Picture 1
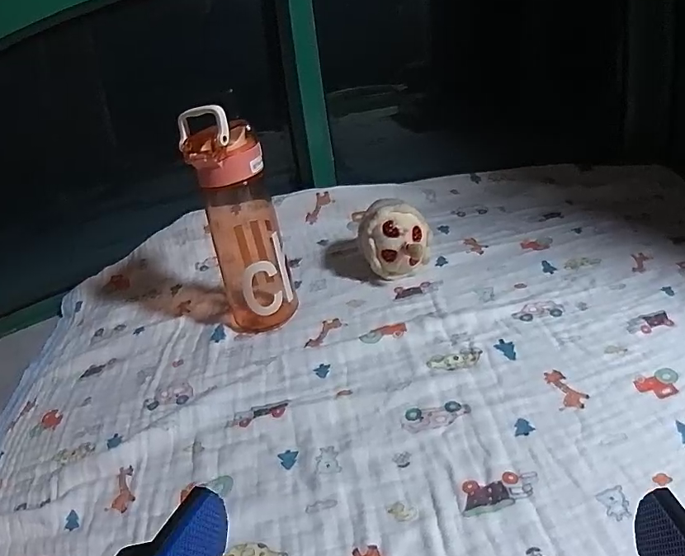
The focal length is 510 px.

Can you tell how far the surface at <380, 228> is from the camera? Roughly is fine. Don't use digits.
Fifty-five centimetres
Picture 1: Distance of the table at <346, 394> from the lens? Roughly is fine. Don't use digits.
Forty-two centimetres
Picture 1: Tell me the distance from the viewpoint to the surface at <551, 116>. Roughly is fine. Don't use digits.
Seventy-nine centimetres
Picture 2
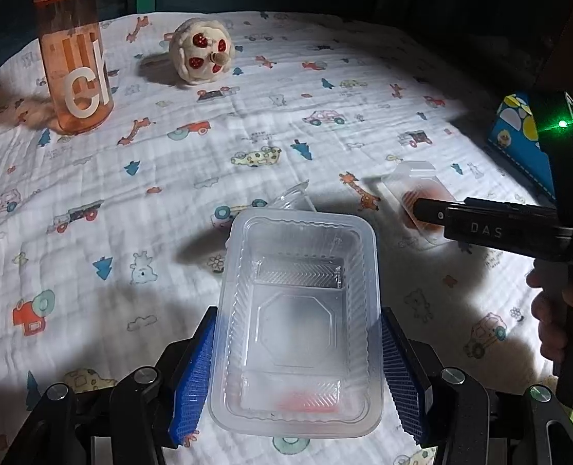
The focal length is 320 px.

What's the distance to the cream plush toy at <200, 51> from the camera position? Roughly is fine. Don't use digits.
Thirty-two centimetres
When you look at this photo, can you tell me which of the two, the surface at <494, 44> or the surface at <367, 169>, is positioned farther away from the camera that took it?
The surface at <494, 44>
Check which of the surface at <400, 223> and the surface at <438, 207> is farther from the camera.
The surface at <400, 223>
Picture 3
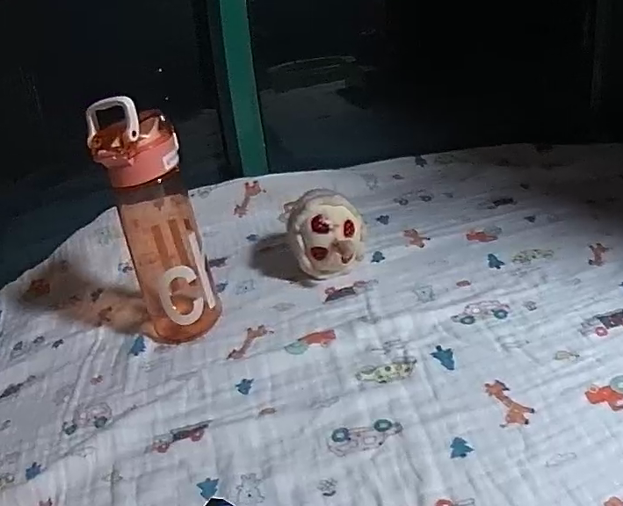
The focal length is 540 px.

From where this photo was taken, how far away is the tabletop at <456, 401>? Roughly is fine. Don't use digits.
Thirty-eight centimetres
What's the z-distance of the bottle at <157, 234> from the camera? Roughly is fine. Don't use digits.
Forty-seven centimetres
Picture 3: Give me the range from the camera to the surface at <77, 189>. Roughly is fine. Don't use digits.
Sixty-eight centimetres
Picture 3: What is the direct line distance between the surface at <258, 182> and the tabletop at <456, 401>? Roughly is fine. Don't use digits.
Forty-two centimetres
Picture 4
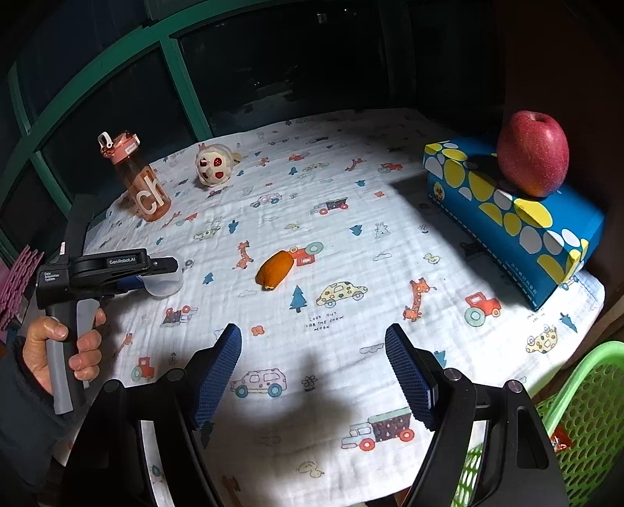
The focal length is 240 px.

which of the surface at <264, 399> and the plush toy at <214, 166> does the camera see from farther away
The plush toy at <214, 166>
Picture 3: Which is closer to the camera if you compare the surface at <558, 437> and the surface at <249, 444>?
The surface at <558, 437>
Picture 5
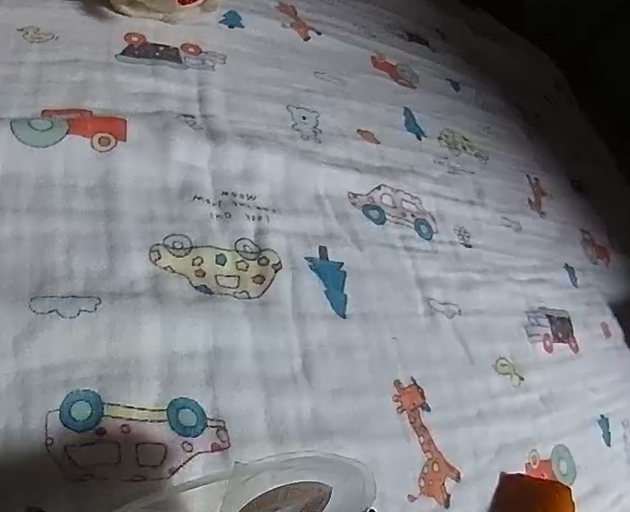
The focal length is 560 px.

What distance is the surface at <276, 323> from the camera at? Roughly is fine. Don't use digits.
Nineteen centimetres
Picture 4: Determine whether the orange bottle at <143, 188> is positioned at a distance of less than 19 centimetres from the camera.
No
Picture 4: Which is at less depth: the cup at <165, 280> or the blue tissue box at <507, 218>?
The blue tissue box
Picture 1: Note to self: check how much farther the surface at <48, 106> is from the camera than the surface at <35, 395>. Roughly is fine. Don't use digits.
Nine centimetres
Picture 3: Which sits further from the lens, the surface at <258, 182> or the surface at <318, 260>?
The surface at <258, 182>
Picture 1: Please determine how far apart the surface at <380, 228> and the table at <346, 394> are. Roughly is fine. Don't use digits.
Twenty-one centimetres
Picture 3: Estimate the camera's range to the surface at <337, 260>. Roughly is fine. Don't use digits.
Fifty-five centimetres
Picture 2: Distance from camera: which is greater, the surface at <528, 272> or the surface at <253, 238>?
The surface at <528, 272>
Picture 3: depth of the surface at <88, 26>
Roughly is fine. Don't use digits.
Sixty centimetres
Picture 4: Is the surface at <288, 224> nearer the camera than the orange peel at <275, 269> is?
No
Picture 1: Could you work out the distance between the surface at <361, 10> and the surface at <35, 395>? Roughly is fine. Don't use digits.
Sixty-five centimetres
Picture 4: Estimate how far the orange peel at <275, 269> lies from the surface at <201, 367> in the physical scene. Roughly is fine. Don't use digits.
Eighteen centimetres
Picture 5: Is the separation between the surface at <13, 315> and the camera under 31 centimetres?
Yes
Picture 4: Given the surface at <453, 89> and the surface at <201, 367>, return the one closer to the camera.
The surface at <201, 367>
